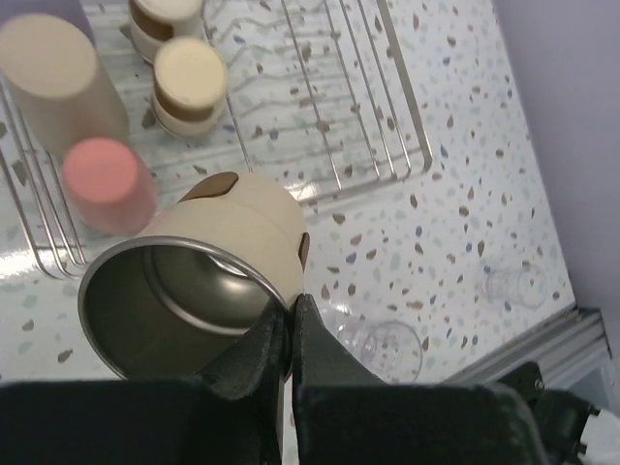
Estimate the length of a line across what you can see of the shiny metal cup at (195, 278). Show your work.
Physical span ≈ 10.1 cm
Edge pixels: (95, 348), (298, 208)
Span in the image = √((298 − 95)² + (348 − 208)²) = 247 px
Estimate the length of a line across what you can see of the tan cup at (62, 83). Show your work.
Physical span ≈ 7.0 cm
Edge pixels: (18, 106), (101, 63)
Span in the image = √((101 − 18)² + (106 − 63)²) = 93 px
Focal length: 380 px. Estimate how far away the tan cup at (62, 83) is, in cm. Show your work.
Distance from the camera = focal length × physical span / span in the image = 380 × 7.0 / 93 = 28.6 cm
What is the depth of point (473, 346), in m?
0.587
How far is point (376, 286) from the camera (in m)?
0.528
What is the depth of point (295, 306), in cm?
12.7
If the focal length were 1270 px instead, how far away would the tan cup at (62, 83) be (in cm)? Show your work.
Distance from the camera = focal length × physical span / span in the image = 1270 × 7.0 / 93 = 95.6 cm
